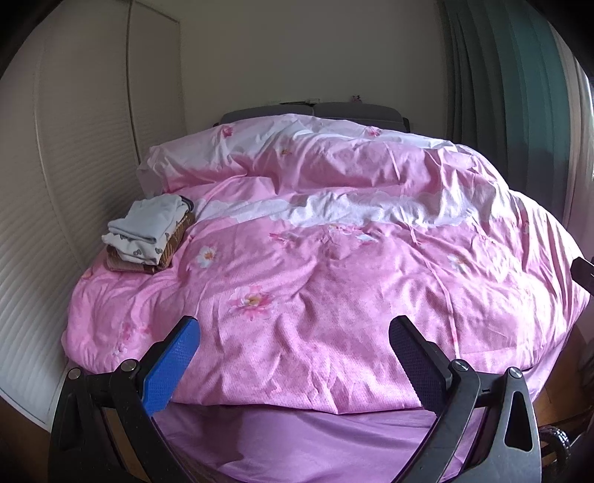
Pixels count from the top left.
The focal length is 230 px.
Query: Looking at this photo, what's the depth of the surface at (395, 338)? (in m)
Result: Around 0.099m
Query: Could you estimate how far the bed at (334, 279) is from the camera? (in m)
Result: Around 0.411m
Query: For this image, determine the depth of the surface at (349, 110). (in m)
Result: Around 1.824m
